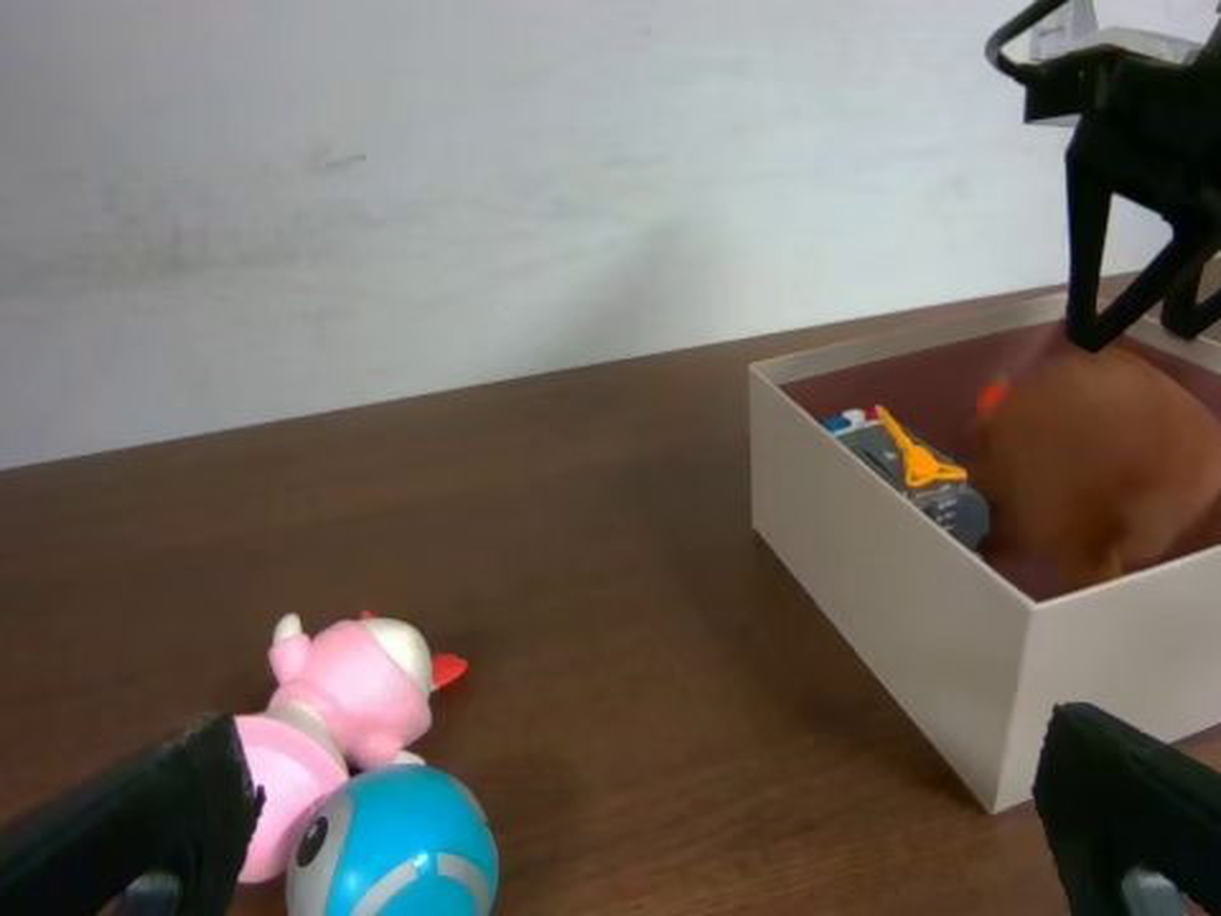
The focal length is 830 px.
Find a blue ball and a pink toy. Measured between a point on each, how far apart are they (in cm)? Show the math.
Blue ball: at (393, 851), depth ≈ 22.1 cm
Pink toy: at (359, 675), depth ≈ 30.4 cm
Offset in the image plane ≈ 4.6 cm
Depth offset = 30.4 − 22.1 = 8.3 cm
Straight-line distance = √(offset in the image plane² + depth offset²) = √(4.6² + 8.3²) = 9.5 cm
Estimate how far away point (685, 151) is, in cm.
58.4
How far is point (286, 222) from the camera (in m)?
0.546
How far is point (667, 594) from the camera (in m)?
0.394
